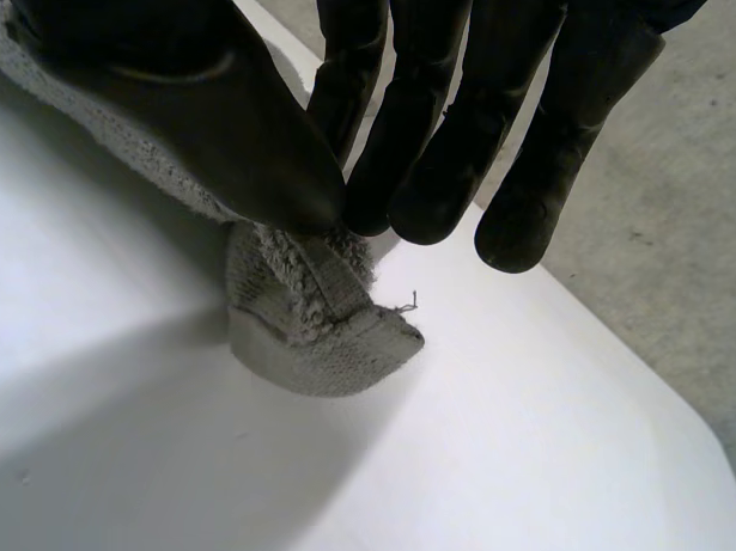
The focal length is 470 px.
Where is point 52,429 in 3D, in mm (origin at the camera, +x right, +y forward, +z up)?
(-91, 134, -44)

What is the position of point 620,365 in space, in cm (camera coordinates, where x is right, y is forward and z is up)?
(29.2, 54.6, -10.4)

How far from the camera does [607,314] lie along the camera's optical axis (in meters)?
0.616

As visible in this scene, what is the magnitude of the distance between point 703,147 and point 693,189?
4.7 centimetres

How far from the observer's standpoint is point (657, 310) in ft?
1.933

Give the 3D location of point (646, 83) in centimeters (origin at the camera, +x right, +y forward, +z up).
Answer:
(32.2, 54.2, 22.3)

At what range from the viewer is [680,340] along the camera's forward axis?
585 millimetres

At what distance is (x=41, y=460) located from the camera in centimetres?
12.7

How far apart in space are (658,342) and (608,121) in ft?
0.931

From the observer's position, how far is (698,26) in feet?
1.679

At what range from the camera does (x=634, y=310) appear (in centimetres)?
60.0

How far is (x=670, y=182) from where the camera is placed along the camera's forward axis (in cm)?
55.4

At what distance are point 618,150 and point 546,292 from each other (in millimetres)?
194

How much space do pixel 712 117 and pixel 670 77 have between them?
0.212 feet

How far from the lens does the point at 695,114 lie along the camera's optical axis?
1.735ft

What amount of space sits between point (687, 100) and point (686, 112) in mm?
13

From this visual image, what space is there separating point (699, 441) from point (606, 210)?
282 millimetres

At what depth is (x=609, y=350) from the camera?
0.559 m
